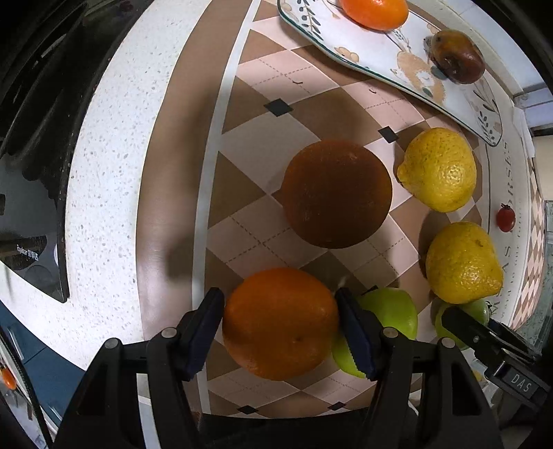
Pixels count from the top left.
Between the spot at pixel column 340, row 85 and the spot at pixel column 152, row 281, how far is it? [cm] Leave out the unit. 17.2
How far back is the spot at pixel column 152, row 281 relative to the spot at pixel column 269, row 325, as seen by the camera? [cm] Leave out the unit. 2.7
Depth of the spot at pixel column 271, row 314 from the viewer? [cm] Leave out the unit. 8.3
